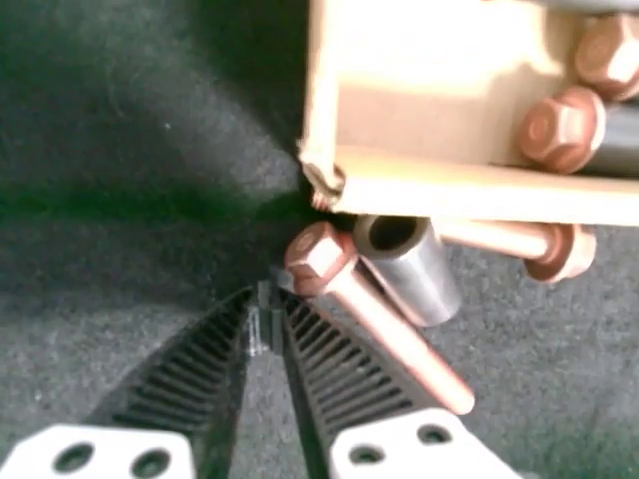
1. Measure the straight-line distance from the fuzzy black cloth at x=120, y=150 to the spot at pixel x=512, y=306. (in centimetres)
11.8
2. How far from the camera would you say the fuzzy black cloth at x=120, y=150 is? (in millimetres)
114
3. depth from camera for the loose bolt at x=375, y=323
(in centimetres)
11.5
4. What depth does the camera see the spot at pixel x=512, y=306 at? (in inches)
5.3
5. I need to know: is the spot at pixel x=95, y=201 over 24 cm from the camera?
No
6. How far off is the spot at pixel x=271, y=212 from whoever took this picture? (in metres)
0.121
